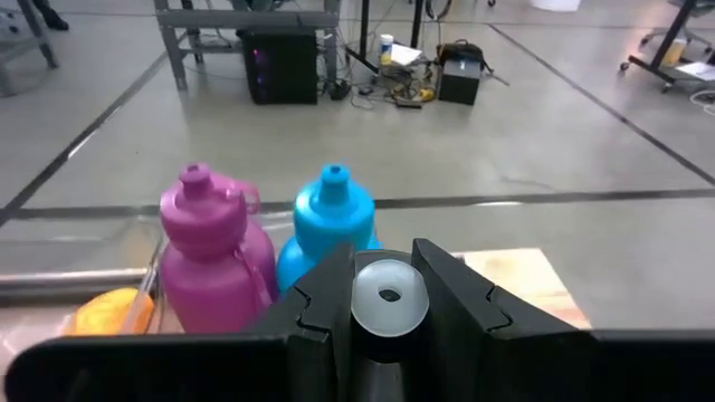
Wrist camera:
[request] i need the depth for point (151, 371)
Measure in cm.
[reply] About 3.5 cm.
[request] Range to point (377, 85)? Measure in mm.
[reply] Its depth is about 2951 mm.
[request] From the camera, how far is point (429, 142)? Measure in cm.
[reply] It's roughly 235.9 cm from the lens.
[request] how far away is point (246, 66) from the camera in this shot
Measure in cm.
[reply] 243.9 cm, roughly.
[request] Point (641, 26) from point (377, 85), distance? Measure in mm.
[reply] Close to 4291 mm.
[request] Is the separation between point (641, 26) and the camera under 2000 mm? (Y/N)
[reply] N
